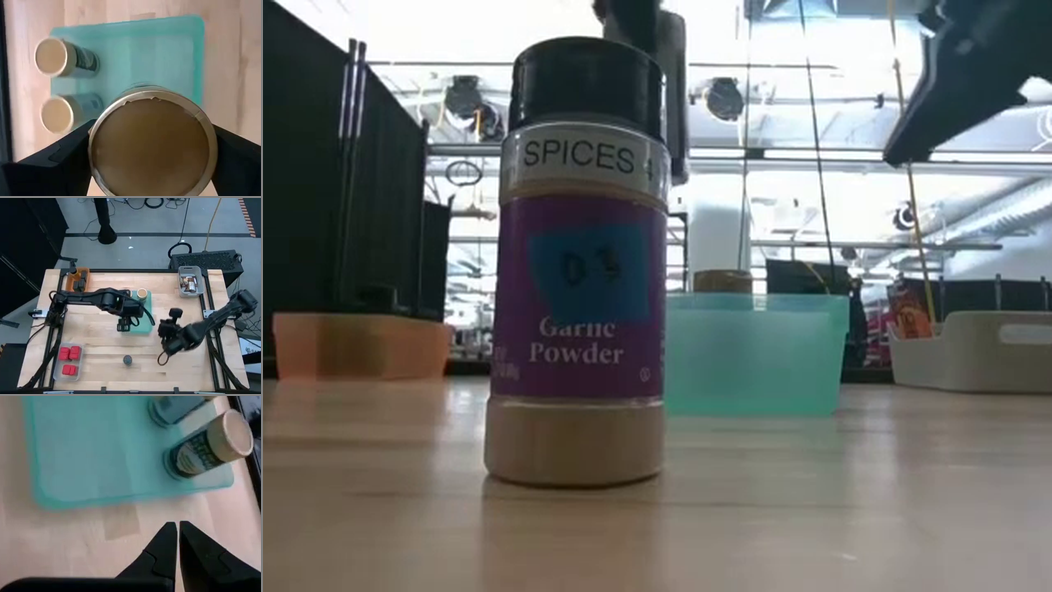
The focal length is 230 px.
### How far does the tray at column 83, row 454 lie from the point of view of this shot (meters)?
about 0.275 m

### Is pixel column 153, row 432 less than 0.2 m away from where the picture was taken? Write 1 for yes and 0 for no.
0

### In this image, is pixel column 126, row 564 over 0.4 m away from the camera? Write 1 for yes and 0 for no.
0

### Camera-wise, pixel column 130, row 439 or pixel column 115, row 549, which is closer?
pixel column 115, row 549

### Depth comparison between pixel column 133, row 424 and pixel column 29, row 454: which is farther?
pixel column 133, row 424

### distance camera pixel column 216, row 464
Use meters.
about 0.278 m

